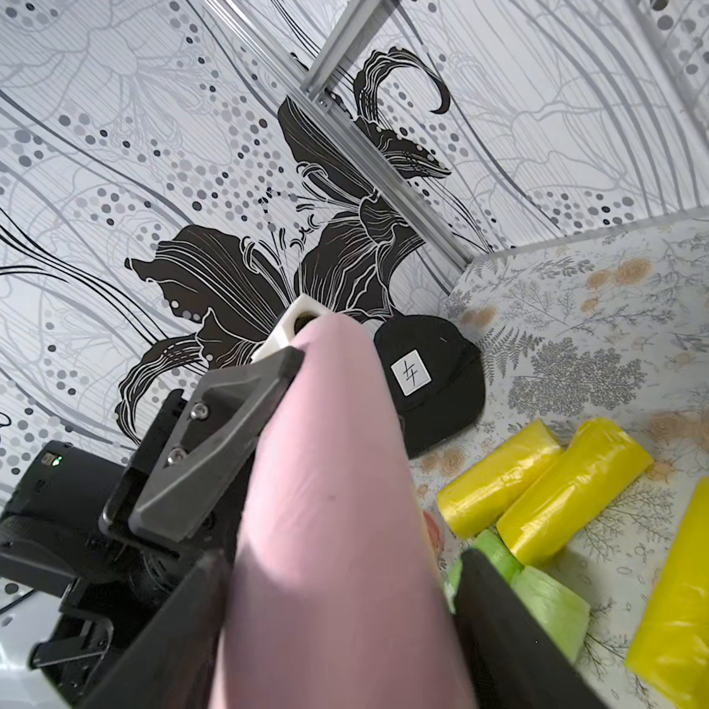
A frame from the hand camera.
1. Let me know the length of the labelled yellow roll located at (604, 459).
13.3 cm.
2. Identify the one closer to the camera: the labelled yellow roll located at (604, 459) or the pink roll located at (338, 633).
The pink roll, it seems.
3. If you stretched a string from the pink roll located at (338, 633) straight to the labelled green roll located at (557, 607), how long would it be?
Around 32.8 cm.
